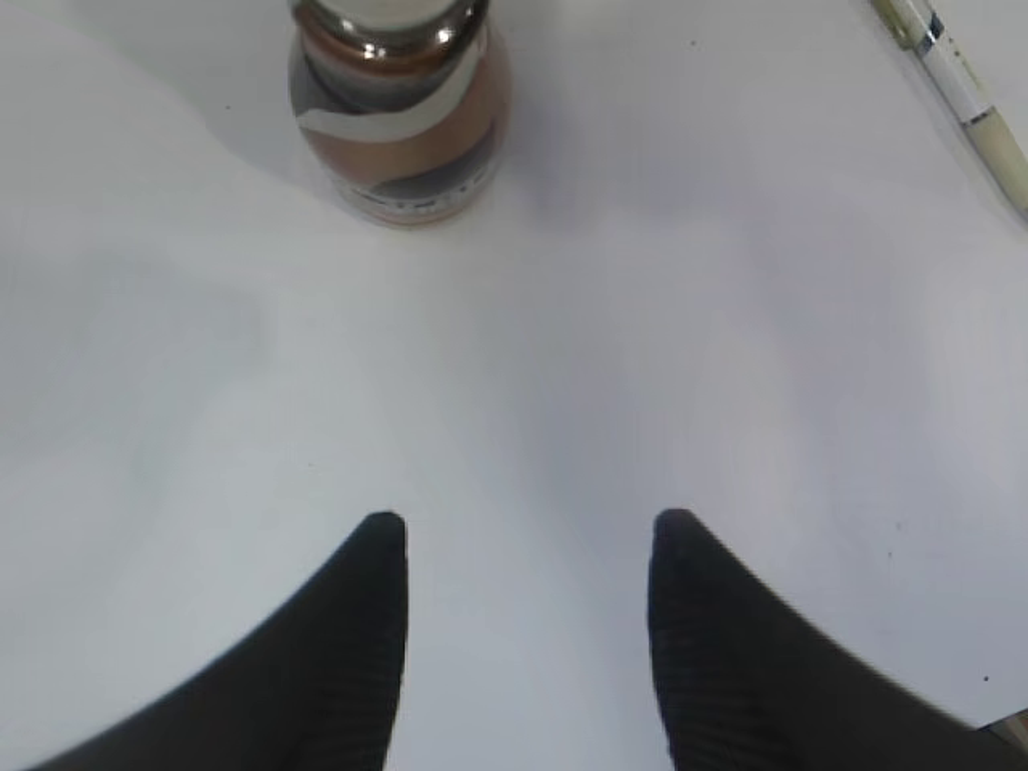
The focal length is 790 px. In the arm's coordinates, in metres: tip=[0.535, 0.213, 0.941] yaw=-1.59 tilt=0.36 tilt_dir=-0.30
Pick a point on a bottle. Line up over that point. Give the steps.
Bottle: pixel (397, 81)
Spot straight below the gripper: (475, 438)
Error right in the picture ≈ -0.022 m
Error up in the picture ≈ 0.085 m
Picture right, in the arm's axes = (cos(yaw), sin(yaw)) = (cos(-1.59), sin(-1.59)) = (-0.019, -1.000)
Picture up, in the arm's axes = (-sin(yaw), cos(yaw)) = (1.000, -0.019)
Move = error right * picture right + error up * picture up = -0.022 * (-0.019, -1.000) + 0.085 * (1.000, -0.019) = (0.085, 0.020) m
New position = tip + move = (0.535, 0.213) + (0.085, 0.020) = (0.620, 0.233) m
Length of the move = sqrt(0.085^2 + 0.020^2) = 0.087 m
Lined up already (within 0.02 m)? 0.087 >= 0.02, so no
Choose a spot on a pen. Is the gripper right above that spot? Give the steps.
Pen: pixel (916, 24)
Spot straight below the gripper: (475, 438)
Error right in the picture ≈ 0.163 m
Error up in the picture ≈ 0.154 m
Picture right, in the arm's axes = (cos(yaw), sin(yaw)) = (cos(-1.59), sin(-1.59)) = (-0.019, -1.000)
Picture up, in the arm's axes = (-sin(yaw), cos(yaw)) = (1.000, -0.019)
Move = error right * picture right + error up * picture up = 0.163 * (-0.019, -1.000) + 0.154 * (1.000, -0.019) = (0.151, -0.166) m
New position = tip + move = (0.535, 0.213) + (0.151, -0.166) = (0.686, 0.047) m
Length of the move = sqrt(0.151^2 + (-0.166)^2) = 0.224 m
Lined up (within 0.02 m)? 0.224 >= 0.02, so no
